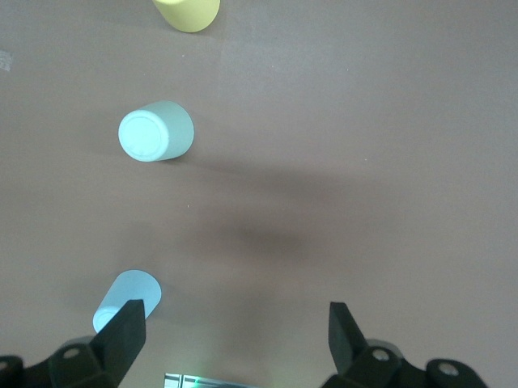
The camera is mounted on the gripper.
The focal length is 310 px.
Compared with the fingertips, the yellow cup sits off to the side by 6.7cm left.
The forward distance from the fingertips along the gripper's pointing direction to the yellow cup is 20.5cm.
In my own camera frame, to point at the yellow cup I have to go up.
